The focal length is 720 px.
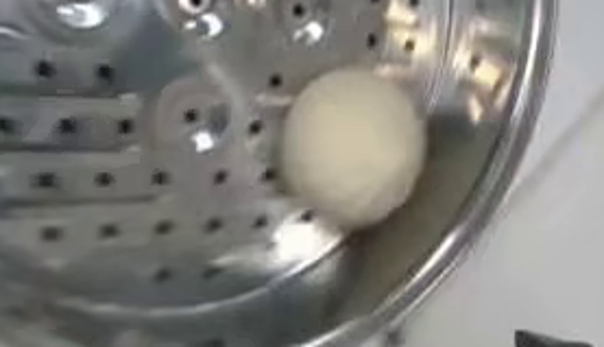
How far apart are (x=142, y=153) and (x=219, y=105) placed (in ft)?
0.136

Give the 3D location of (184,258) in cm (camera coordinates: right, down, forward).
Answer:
(-5.5, 4.0, 34.1)

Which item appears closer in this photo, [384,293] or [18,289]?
[18,289]

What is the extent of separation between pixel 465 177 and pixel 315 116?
0.263 ft

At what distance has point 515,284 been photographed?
572 mm

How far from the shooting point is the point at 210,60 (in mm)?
331

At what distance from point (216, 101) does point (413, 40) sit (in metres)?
0.113

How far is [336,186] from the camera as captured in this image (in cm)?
34.4

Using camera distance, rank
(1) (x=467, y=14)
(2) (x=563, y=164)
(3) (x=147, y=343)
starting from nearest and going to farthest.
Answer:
(3) (x=147, y=343) → (1) (x=467, y=14) → (2) (x=563, y=164)

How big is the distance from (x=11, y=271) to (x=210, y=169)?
96mm

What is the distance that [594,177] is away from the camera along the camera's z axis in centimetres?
61.1

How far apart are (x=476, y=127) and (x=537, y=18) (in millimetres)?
60

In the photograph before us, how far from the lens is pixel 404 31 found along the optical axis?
14.77 inches

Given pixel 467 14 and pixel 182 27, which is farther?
pixel 467 14

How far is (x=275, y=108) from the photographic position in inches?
13.78

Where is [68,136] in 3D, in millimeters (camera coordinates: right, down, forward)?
(-98, -15, 308)

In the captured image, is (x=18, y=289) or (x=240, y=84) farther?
(x=240, y=84)

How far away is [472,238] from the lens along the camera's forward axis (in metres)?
0.339

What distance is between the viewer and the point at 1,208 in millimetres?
299

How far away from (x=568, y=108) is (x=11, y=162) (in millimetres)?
506

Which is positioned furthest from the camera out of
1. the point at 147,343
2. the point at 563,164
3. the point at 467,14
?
the point at 563,164

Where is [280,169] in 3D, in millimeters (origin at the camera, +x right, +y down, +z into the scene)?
(-10, -2, 357)

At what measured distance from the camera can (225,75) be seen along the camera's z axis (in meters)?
0.335
